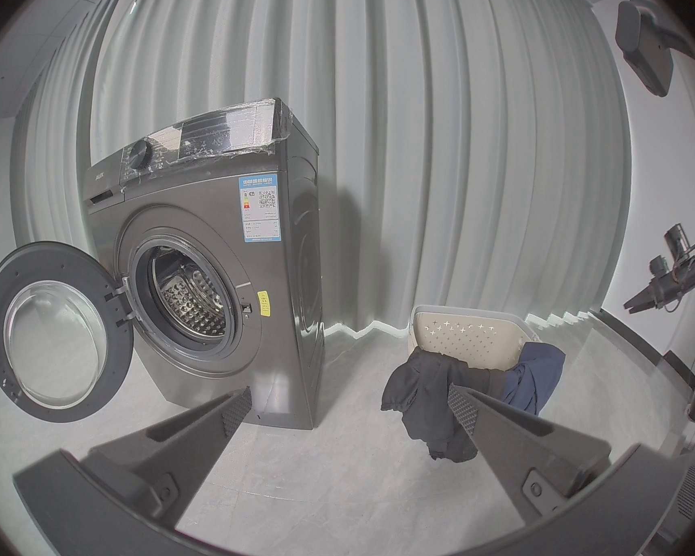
How far off is the steel drum located at (188, 294) from whoever took this picture?
a: 125 cm
b: 69 cm
c: 38 cm
b
From the camera, how far is the surface at (372, 346)?
a: 330 cm
b: 602 cm
c: 181 cm
d: 99 cm
d
Give me the range from the camera to the surface at (260, 365).
a: 45 cm
b: 23 cm
c: 91 cm
a
